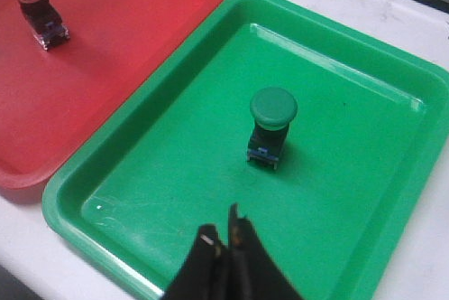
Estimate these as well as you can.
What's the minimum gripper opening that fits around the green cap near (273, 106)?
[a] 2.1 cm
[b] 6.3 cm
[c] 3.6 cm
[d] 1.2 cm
[c]

